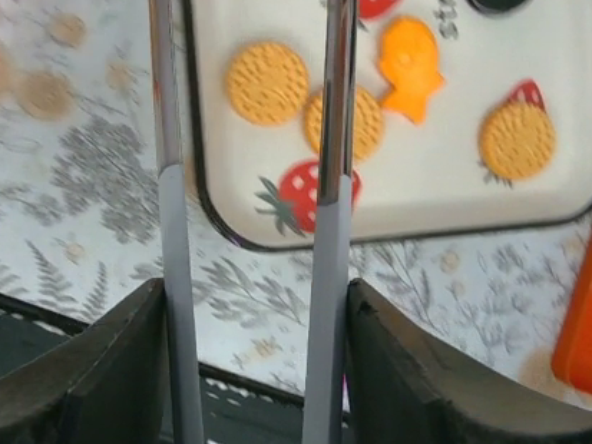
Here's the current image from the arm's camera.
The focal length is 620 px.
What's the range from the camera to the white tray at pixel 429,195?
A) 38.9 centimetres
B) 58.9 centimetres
A)

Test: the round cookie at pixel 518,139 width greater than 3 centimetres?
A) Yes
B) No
A)

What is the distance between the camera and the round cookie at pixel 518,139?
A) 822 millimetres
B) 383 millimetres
B)

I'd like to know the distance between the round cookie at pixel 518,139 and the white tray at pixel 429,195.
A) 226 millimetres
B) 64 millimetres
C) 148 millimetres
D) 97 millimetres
B)

